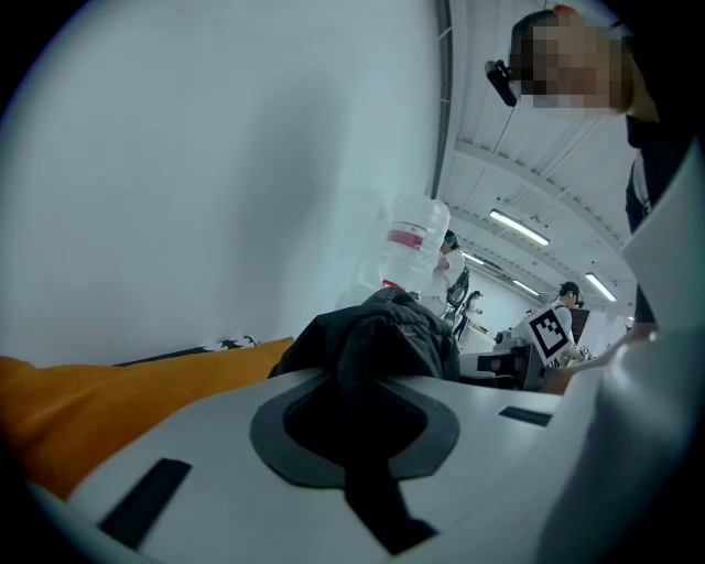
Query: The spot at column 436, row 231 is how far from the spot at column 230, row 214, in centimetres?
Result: The distance separating the spot at column 230, row 214 and the spot at column 436, row 231 is roughly 76.0 cm.
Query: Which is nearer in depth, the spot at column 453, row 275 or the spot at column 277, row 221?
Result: Of the spot at column 277, row 221 and the spot at column 453, row 275, the one nearer the lens is the spot at column 277, row 221.
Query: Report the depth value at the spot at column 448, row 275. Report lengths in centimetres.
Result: The estimated depth of the spot at column 448, row 275 from the camera is 148.4 cm.
